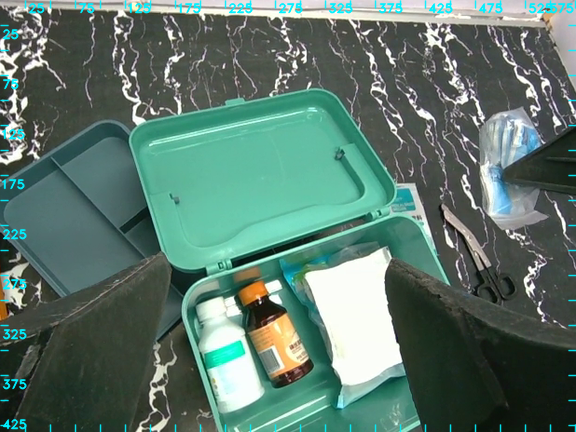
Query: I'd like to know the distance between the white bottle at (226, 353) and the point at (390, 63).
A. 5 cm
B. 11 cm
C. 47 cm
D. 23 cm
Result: C
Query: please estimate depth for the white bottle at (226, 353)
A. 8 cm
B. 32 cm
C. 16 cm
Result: B
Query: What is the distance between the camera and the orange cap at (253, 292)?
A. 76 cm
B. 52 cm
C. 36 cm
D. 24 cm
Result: C
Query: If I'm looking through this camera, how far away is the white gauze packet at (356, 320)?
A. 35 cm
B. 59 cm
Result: A
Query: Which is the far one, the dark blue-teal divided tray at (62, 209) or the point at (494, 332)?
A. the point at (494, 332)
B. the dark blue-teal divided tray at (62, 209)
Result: B
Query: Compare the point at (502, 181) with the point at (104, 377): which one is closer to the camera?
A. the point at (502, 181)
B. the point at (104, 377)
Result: B
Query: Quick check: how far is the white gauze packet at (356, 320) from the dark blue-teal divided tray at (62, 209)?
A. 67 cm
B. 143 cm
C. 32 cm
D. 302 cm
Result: C
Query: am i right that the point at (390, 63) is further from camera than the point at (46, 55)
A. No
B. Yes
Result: B
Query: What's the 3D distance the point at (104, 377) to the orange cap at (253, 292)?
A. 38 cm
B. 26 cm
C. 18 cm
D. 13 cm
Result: B
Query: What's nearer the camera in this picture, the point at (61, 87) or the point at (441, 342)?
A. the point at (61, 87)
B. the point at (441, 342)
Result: B
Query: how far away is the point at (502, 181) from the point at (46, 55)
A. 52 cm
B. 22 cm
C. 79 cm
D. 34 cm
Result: A
